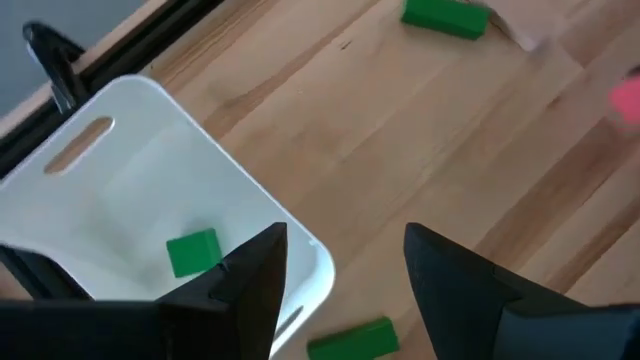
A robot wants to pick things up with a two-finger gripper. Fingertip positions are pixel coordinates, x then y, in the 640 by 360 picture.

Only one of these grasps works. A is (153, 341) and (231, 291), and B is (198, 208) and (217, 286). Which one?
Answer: B

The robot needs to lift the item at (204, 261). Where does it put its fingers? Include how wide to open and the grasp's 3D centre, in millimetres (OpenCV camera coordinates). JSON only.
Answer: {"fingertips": [[157, 227], [239, 270]], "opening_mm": 78, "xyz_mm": [-104, 56, 272]}

